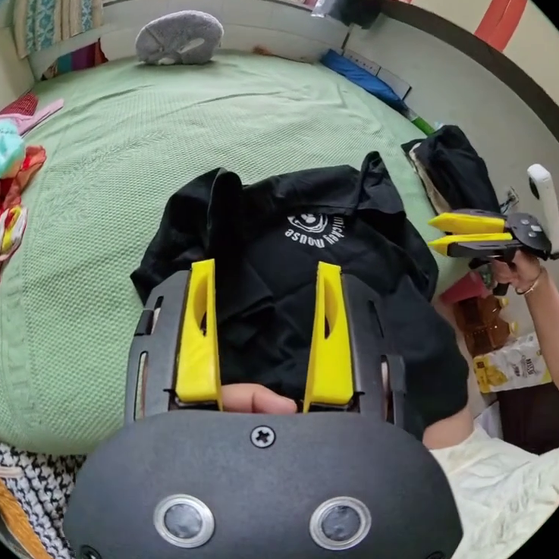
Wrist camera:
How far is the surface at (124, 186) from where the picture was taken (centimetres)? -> 33 cm
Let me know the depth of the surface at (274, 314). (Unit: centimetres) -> 34 cm
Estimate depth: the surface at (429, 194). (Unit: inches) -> 24 in
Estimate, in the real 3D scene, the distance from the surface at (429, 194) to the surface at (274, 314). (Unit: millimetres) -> 688 mm
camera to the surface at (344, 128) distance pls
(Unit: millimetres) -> 654 mm
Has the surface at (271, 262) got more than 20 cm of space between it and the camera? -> Yes
